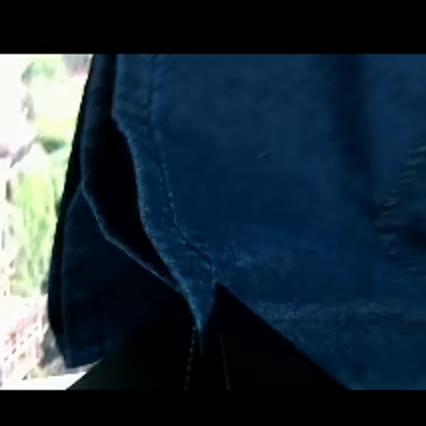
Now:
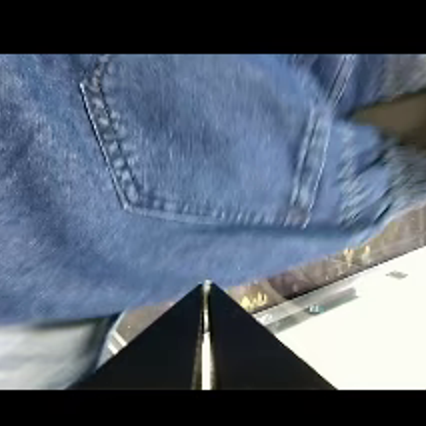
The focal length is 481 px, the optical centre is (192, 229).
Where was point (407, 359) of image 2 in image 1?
out of view
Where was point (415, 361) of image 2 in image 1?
out of view
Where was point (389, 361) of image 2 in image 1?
out of view
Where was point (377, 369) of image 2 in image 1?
out of view
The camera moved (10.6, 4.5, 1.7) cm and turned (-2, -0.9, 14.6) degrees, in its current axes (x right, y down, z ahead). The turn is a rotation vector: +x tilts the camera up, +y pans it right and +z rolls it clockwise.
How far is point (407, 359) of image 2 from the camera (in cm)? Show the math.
Match in image 1: out of view, so can't triangulate
Estimated depth: about 47.4 cm
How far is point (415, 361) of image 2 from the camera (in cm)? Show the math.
Match in image 1: out of view, so can't triangulate
Estimated depth: about 47.9 cm
